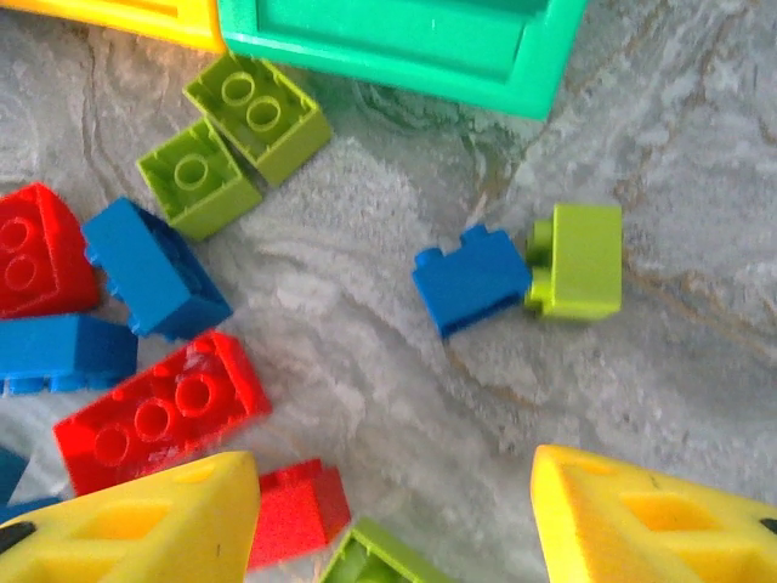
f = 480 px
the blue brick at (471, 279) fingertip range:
2.6 in
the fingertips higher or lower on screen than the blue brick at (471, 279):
lower
